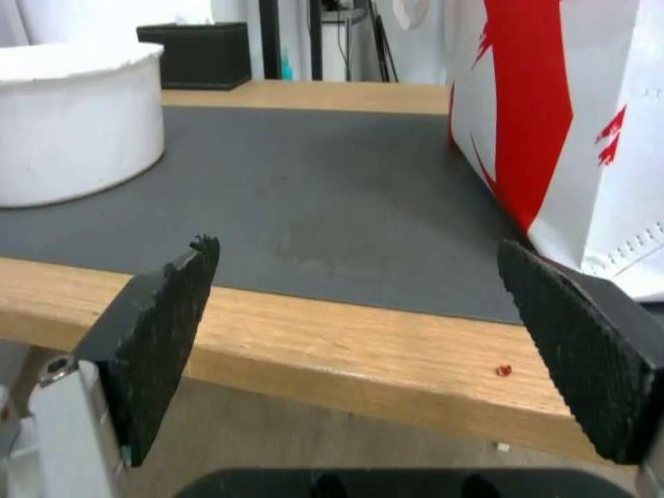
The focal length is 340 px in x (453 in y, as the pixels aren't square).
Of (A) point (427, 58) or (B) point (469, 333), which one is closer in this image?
(B) point (469, 333)

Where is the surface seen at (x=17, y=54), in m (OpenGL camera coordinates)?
(-0.409, 0.188, -0.434)

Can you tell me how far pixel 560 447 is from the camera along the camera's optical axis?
187mm

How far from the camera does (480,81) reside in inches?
10.92

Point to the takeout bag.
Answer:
(574, 124)

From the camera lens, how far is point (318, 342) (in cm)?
22.5

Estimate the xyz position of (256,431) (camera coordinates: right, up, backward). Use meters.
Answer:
(-0.242, -0.436, -1.064)

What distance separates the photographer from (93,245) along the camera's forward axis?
1.023 ft

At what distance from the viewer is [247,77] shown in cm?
80.1

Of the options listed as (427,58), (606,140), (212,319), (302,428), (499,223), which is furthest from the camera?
(427,58)

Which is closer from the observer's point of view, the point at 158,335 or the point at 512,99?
the point at 158,335

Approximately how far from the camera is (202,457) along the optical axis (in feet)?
3.322

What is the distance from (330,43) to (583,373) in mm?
1972

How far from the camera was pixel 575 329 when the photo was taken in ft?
0.288

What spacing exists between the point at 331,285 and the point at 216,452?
0.947 m

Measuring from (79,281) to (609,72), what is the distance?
390 millimetres

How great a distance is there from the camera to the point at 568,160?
0.211 m

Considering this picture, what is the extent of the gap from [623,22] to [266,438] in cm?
108.3
